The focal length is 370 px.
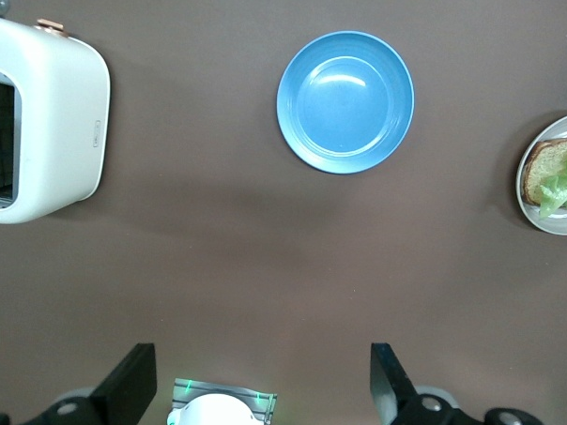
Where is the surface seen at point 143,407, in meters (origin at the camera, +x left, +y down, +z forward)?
(0.053, 0.073, 0.136)

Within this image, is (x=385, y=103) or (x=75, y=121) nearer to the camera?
(x=75, y=121)

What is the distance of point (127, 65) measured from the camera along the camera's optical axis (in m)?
0.529

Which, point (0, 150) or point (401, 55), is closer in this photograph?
point (0, 150)

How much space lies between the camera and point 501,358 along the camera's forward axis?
26.88 inches

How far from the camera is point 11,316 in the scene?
64.1cm

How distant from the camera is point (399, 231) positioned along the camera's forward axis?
608mm

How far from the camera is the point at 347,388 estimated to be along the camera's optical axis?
2.286 feet

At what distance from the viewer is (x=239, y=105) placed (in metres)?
0.548

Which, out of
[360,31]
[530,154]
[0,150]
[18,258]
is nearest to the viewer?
[0,150]

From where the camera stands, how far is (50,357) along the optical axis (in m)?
0.667

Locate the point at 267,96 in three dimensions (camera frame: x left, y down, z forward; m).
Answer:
(0.024, -0.174, 0.544)

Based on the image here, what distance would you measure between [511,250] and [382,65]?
0.389 metres

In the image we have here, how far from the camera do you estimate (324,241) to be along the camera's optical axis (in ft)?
2.005

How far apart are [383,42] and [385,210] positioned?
25.4 cm

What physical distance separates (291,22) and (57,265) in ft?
1.784

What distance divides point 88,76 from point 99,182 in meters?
0.173

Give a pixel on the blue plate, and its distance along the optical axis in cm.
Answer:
[346, 101], 54.2 cm
